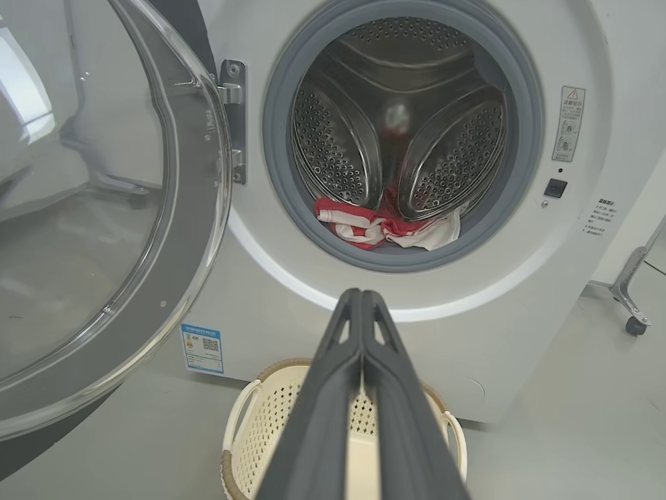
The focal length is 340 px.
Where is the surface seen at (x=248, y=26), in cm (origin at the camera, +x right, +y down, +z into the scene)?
(-9.3, -24.6, 39.1)

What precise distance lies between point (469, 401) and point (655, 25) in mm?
572

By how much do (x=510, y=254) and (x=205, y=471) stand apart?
0.553 meters

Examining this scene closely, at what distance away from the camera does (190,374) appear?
26.11 inches

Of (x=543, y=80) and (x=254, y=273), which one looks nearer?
(x=543, y=80)

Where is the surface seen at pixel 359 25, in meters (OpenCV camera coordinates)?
(0.030, -0.251, 0.386)

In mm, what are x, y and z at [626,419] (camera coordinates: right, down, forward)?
(663, 384, 667)

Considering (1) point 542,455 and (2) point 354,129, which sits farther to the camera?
(1) point 542,455

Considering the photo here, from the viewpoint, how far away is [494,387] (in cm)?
54.9

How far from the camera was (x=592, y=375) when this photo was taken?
0.781 metres

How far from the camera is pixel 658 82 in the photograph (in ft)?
1.030

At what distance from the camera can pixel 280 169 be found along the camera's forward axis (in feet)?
1.491

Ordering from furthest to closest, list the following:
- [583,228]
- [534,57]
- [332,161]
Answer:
[332,161] > [583,228] > [534,57]

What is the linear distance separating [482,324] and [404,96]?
1.126 ft

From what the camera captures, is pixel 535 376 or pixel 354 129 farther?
pixel 535 376

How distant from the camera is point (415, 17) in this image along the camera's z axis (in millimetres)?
368

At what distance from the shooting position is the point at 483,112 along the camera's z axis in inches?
16.10

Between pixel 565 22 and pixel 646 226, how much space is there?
0.995 meters

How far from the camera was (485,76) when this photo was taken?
1.218 ft

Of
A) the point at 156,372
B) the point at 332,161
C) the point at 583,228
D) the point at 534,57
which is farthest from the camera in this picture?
the point at 156,372

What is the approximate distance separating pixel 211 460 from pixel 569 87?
2.278 ft

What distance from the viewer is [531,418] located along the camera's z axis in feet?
2.139

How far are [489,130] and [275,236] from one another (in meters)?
0.318
